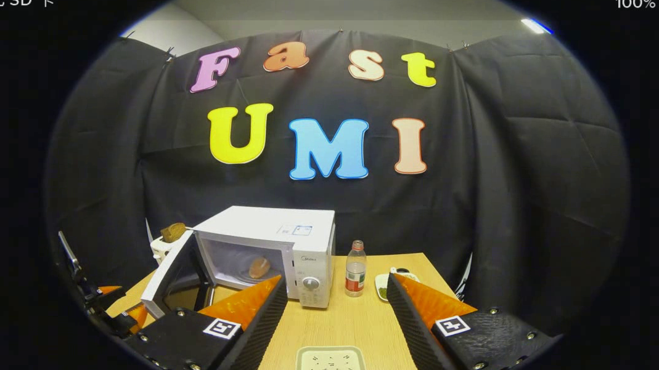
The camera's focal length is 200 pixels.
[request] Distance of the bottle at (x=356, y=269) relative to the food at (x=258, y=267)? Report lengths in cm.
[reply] 28.3
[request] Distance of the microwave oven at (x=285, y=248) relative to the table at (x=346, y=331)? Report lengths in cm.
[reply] 29.6
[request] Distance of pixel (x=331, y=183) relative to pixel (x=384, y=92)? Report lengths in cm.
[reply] 56.2
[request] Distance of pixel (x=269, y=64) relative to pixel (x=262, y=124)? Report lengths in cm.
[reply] 37.8
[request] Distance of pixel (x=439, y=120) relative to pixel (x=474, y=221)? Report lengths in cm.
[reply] 60.7
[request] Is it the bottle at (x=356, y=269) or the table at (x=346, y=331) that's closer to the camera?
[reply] table
